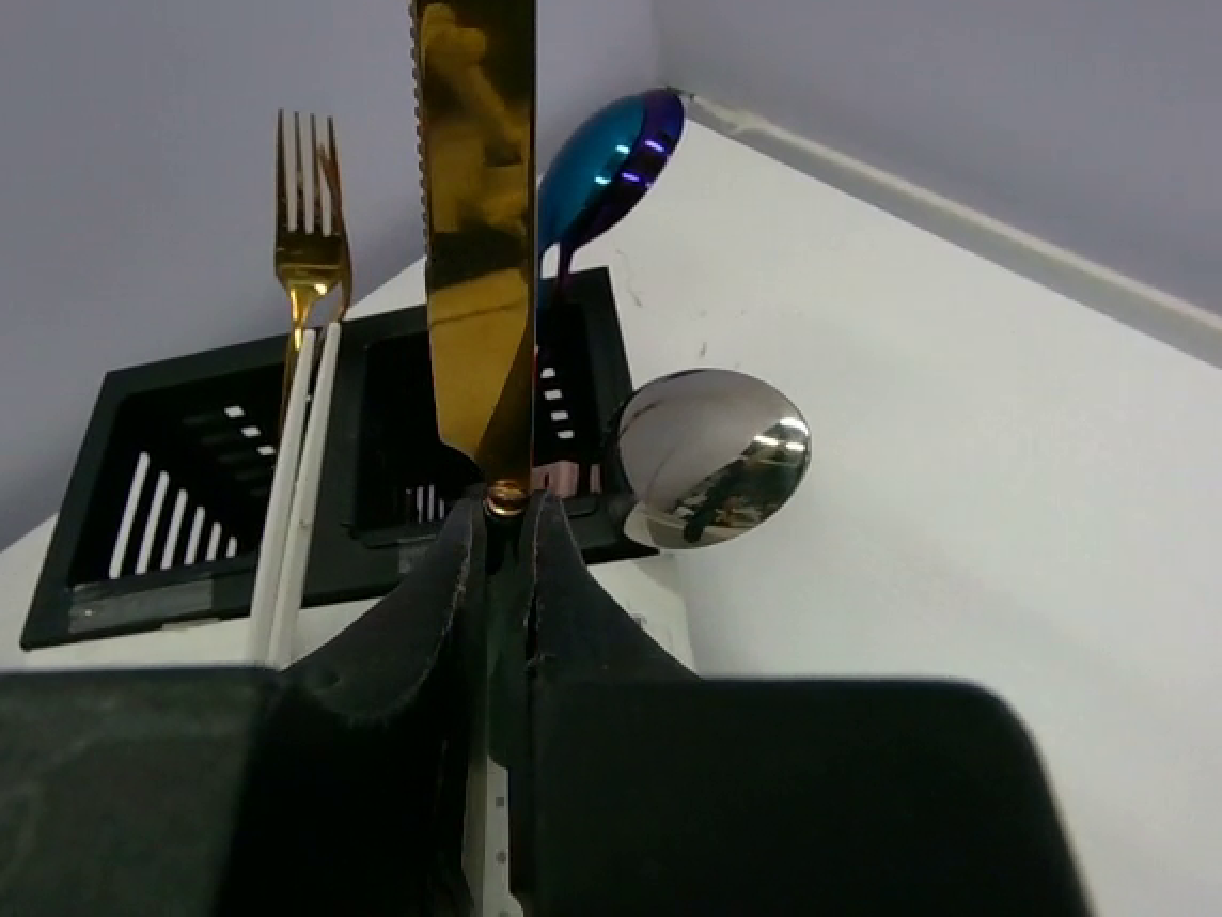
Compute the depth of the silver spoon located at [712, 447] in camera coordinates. 19.4 centimeters from the camera.
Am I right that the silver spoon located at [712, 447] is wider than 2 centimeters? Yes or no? yes
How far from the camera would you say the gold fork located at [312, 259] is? Roughly 27.8 centimeters from the viewpoint.
